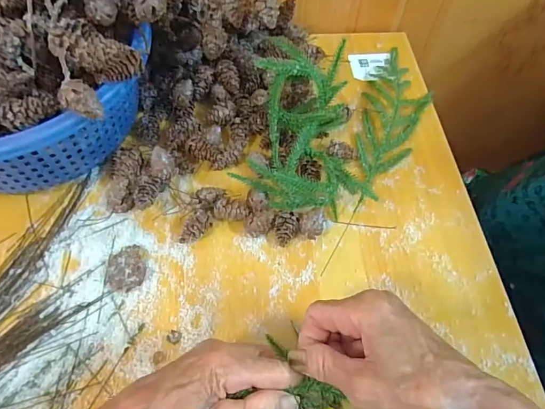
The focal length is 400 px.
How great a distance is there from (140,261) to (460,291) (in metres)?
0.30

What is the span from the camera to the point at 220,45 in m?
0.40

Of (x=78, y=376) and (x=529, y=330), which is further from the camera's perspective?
(x=529, y=330)

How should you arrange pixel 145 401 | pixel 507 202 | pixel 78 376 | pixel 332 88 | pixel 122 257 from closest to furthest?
pixel 145 401
pixel 78 376
pixel 122 257
pixel 332 88
pixel 507 202

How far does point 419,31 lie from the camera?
0.58 m

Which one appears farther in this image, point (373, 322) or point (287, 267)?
point (287, 267)

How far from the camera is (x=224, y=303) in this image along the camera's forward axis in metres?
0.35

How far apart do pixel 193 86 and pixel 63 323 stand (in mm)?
274

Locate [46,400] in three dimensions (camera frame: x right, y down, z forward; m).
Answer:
(-0.175, 0.153, 0.308)

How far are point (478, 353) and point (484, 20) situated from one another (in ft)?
1.61

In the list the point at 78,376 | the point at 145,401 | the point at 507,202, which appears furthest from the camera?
the point at 507,202

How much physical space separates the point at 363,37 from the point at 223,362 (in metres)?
0.48

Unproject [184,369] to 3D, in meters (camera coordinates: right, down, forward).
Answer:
(-0.051, 0.096, 0.228)

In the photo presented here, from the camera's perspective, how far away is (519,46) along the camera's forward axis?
2.084ft

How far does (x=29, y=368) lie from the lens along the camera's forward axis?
317 millimetres

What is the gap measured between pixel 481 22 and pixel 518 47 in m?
0.10

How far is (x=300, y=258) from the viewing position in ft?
1.24

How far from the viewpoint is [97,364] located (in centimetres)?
32.4

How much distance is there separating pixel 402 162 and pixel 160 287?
28.8 cm

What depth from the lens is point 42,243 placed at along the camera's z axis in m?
0.38

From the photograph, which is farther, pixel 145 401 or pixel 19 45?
pixel 19 45

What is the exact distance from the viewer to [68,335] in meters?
0.33

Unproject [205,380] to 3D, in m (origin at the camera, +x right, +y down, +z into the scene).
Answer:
(-0.038, 0.101, 0.225)
